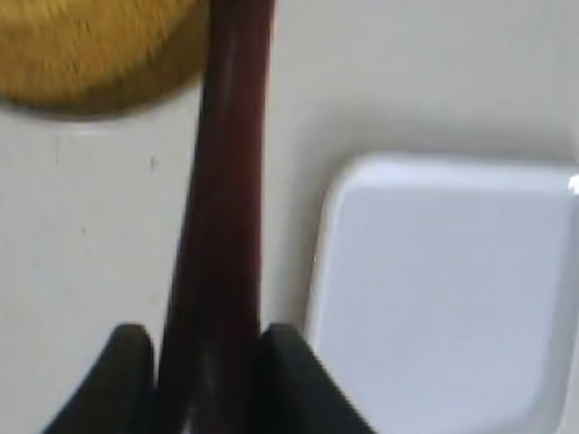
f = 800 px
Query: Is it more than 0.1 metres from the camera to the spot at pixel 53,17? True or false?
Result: True
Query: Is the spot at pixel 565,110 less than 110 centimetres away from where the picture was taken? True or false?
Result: True
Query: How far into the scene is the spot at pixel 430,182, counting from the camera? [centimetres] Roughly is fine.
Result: About 44 centimetres from the camera.
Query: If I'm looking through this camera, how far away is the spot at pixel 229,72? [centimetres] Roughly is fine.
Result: Somewhere near 11 centimetres.
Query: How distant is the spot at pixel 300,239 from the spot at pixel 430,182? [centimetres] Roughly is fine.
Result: 10 centimetres
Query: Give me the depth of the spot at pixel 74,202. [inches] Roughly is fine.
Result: Roughly 11 inches.
